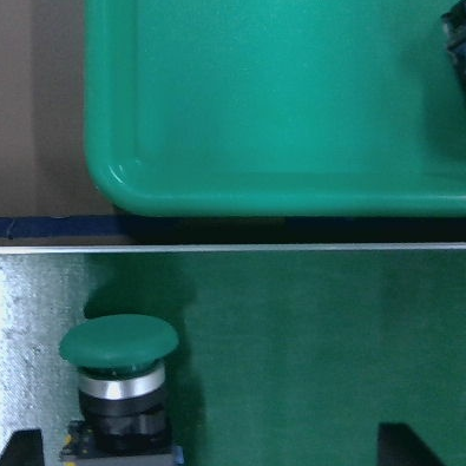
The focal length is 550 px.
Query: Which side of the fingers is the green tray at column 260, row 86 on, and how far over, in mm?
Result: 32mm right.
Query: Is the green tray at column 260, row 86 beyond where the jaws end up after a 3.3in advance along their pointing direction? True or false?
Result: true
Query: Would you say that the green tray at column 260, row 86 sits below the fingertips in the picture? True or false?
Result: False.
